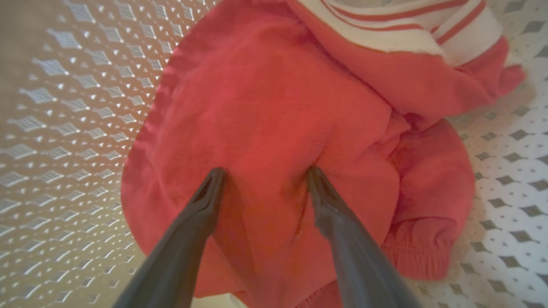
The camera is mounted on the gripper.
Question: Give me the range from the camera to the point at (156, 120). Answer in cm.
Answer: I'd say 12.6 cm.

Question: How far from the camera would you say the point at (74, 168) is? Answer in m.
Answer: It's roughly 0.103 m from the lens.

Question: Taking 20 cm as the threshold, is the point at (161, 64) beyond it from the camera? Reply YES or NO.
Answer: NO

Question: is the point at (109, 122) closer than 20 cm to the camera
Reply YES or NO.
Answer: YES

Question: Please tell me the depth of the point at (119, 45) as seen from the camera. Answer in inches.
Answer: About 3.7 in from the camera.

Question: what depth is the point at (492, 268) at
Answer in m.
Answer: Around 0.092 m.

